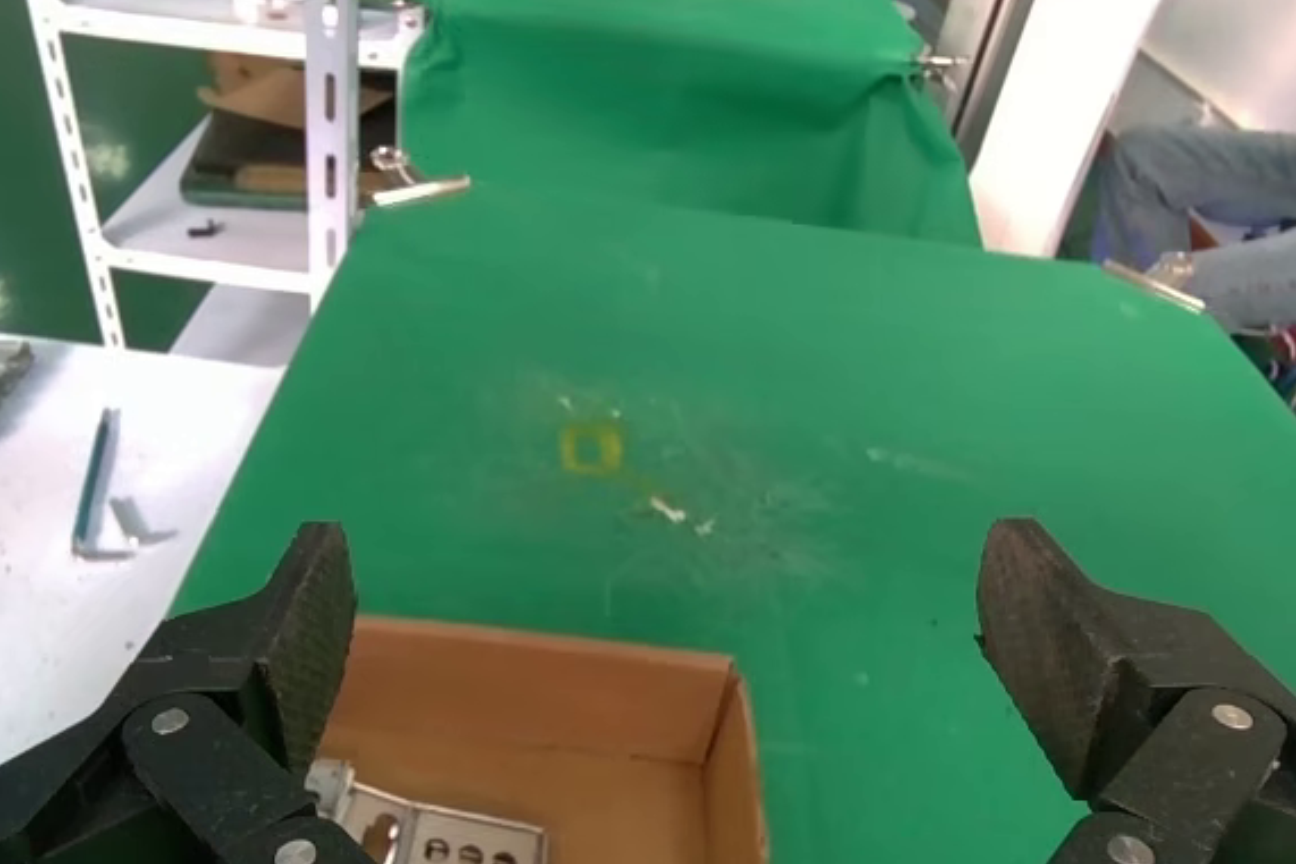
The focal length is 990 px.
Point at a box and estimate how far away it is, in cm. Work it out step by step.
Position in the image: (575, 735)
Endpoints: (356, 774), (764, 823)
Span in pixels = √((764 − 356)² + (823 − 774)²) = 411 px
Physical span ≈ 14.4 cm
Distance = focal length × physical span ÷ span in pixels = 990 × 14.4 ÷ 411 = 34.7 cm
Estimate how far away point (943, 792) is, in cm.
38.0
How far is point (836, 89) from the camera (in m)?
1.16
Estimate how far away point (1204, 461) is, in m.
0.58
